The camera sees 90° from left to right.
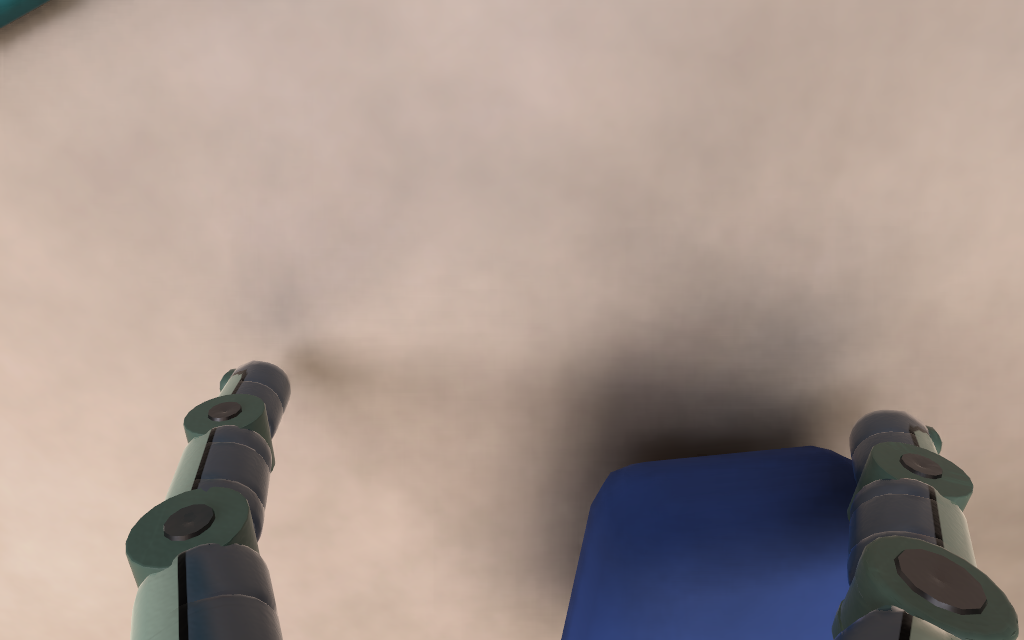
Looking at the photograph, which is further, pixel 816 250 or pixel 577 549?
pixel 577 549

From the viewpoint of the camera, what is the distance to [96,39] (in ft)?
0.272

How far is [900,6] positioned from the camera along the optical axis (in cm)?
7.7

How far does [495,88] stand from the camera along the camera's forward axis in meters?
0.084

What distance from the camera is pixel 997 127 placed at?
8.3 centimetres

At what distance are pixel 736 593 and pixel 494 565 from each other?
0.218 feet

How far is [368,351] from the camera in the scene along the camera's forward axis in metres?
0.104

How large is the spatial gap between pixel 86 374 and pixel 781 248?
142mm

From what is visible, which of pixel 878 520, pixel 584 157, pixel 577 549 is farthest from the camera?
pixel 577 549

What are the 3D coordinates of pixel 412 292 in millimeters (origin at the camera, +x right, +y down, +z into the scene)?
(-19, -5, 99)

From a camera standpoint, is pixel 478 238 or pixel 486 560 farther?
pixel 486 560

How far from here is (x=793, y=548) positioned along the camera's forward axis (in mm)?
78

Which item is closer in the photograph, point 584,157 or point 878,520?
point 878,520

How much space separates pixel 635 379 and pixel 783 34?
0.064 m

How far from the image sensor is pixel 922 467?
0.069m

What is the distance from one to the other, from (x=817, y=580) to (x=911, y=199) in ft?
0.215

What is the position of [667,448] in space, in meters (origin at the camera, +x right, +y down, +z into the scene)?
(0.034, 0.028, 0.111)

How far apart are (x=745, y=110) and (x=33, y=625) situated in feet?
0.712

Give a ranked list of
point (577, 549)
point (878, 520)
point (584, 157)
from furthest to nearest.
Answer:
point (577, 549) → point (584, 157) → point (878, 520)

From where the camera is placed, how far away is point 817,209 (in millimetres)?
90

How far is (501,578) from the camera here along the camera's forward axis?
0.129 meters

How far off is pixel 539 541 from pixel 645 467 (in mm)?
49

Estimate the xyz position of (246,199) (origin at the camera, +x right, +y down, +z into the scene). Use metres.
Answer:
(-0.048, -0.022, 0.093)
